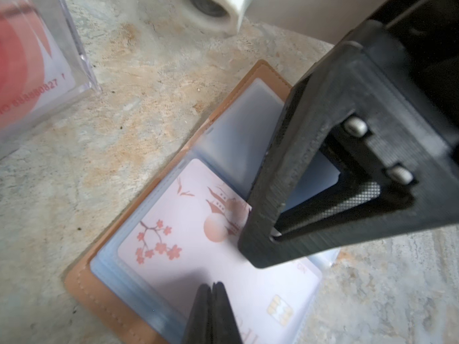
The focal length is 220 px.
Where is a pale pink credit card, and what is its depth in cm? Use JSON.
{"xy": [178, 249], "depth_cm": 10.1}
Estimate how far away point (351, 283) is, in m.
0.13
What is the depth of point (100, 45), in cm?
12.2
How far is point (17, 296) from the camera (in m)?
0.08
